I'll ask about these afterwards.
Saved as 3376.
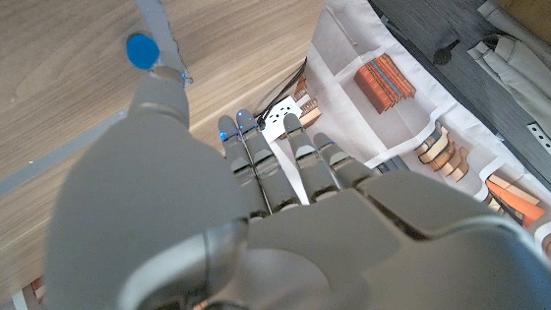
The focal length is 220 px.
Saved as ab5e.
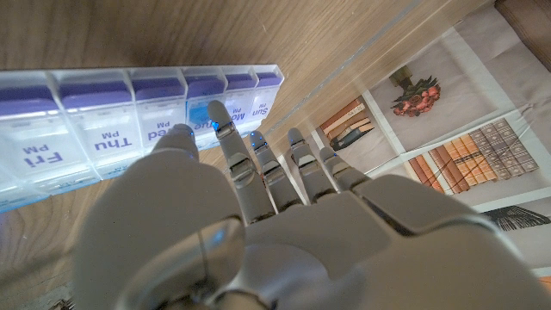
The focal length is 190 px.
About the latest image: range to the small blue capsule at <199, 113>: 0.16m
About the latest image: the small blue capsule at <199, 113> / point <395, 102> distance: 0.49m
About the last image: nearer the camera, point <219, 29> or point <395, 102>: Point <219, 29>
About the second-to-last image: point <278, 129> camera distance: 0.49m
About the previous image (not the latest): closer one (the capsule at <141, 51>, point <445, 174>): The capsule at <141, 51>
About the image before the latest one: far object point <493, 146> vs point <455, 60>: Point <455, 60>
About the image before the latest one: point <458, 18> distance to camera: 1.15m
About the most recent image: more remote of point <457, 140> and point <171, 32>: Point <457, 140>
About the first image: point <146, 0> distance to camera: 0.16m
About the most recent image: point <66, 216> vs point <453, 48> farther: Point <453, 48>
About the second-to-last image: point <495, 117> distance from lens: 1.25m
